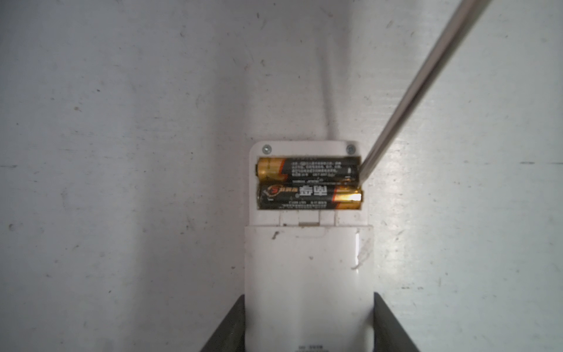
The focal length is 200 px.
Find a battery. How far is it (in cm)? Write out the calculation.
Location: (278, 197)
Edge pixels: (257, 196), (361, 198)
Span in pixels = sqrt((361 - 257)**2 + (198 - 196)**2) = 104 px
Physical span ~ 4.0 cm
Distance from the camera = focal length * physical span / span in pixels = 200 * 4.0 / 104 = 7.7 cm
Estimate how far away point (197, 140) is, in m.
0.099
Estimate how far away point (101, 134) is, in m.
0.100
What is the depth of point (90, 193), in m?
0.101
